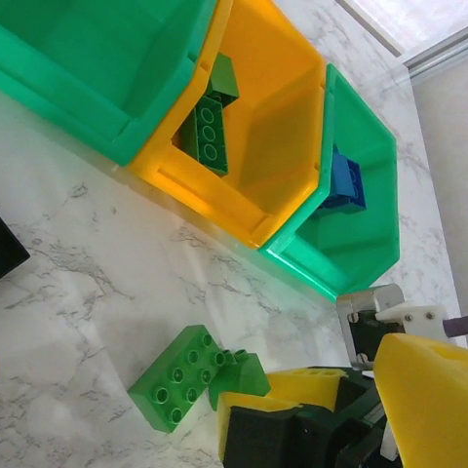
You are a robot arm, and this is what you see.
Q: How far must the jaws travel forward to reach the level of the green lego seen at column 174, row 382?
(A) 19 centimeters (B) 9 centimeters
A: (B)
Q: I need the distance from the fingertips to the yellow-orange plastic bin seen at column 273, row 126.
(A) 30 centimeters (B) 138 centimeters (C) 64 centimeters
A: (A)
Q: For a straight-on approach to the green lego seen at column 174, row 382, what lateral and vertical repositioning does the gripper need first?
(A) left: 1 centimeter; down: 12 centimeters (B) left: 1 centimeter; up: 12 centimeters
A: (A)
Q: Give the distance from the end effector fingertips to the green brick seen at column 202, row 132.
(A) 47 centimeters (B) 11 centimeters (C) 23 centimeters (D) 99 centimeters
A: (C)
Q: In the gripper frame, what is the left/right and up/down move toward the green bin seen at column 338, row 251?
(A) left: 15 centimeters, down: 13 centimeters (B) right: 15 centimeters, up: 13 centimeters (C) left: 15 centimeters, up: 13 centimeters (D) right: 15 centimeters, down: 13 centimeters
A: (D)
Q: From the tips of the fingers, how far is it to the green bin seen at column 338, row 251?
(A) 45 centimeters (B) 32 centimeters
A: (B)
